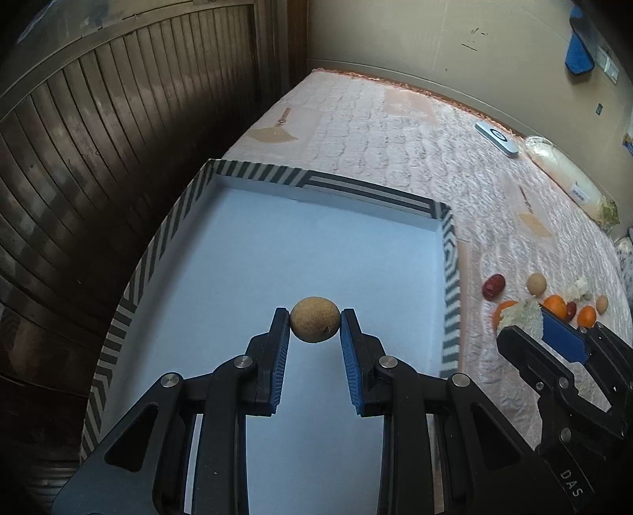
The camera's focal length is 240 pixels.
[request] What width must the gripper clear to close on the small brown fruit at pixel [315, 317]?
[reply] Approx. 2.5 centimeters
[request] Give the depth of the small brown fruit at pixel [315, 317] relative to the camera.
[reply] Approx. 11.3 centimeters
